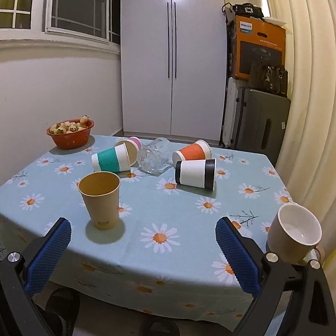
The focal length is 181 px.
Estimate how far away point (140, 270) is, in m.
0.24
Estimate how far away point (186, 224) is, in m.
0.31
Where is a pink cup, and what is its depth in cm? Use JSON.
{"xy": [131, 144], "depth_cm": 47.7}
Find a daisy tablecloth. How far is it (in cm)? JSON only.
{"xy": [173, 210], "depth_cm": 34.9}
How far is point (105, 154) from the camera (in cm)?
44.2
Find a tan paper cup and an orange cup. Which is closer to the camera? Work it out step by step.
Tan paper cup: at (102, 200), depth ≈ 26.4 cm
Orange cup: at (193, 151), depth ≈ 45.5 cm
Comparison: 26.4 < 45.5
Closer: tan paper cup
